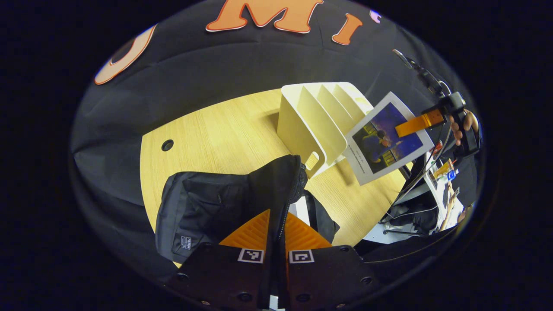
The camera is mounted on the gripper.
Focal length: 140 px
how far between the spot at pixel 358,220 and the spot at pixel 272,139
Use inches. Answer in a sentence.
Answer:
The estimated distance from the spot at pixel 272,139 to the spot at pixel 358,220 is 16.9 inches.
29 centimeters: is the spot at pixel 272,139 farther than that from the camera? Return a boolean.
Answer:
True
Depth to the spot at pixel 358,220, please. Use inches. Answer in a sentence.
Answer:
The spot at pixel 358,220 has a depth from the camera of 13.8 inches.
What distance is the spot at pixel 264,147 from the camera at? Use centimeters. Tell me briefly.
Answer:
The depth of the spot at pixel 264,147 is 45.0 centimeters.
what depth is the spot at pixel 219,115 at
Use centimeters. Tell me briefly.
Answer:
The depth of the spot at pixel 219,115 is 50.6 centimeters.
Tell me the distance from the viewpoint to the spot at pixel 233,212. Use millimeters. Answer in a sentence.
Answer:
Along the camera's viewing axis, the spot at pixel 233,212 is 300 millimeters out.
